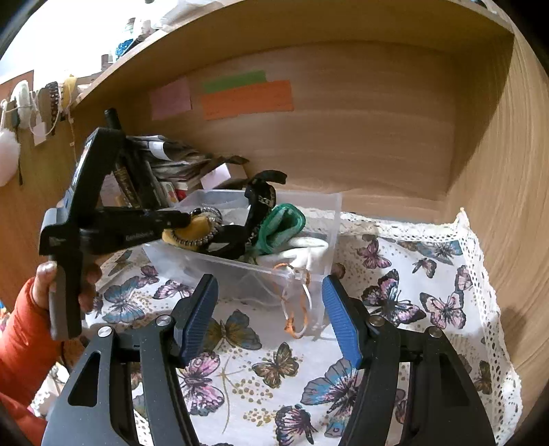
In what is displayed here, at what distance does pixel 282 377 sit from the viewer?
0.514 feet

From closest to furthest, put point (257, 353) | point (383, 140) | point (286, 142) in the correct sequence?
point (257, 353), point (383, 140), point (286, 142)

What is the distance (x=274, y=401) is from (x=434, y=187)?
1.400ft

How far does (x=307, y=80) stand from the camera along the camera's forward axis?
1.003 ft

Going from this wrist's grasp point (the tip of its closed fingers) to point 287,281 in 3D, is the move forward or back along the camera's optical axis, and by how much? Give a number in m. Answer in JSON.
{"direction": "forward", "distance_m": 0.049}

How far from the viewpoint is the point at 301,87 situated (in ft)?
1.043

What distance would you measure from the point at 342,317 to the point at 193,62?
1.458ft

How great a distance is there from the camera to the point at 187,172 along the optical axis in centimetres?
38.6

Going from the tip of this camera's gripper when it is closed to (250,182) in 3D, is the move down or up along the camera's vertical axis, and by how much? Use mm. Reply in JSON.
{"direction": "up", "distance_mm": 82}

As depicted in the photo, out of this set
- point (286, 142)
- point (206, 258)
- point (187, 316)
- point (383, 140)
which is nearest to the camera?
point (187, 316)

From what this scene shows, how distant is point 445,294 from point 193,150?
541mm

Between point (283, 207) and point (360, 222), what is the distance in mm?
192

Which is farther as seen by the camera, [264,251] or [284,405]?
[264,251]

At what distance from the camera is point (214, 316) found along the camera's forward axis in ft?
0.732

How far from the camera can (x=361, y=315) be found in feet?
0.258

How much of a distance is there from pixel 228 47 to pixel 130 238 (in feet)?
1.049

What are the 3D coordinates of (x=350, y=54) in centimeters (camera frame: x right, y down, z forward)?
(13.9, -29.6, 24.9)

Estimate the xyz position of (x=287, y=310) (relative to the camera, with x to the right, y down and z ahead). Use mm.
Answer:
(19, 86, 207)

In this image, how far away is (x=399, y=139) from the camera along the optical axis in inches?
11.84

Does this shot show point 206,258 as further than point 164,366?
Yes

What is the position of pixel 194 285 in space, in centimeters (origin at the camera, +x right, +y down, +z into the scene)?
(-9.9, 7.7, 26.1)

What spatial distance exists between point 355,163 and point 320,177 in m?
0.075

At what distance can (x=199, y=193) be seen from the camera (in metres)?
0.366

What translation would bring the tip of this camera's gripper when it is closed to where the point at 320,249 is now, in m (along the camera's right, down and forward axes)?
(0.041, -0.018, 0.041)

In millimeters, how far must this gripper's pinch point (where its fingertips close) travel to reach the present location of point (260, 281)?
68

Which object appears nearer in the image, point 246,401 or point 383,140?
point 246,401

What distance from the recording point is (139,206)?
369 mm
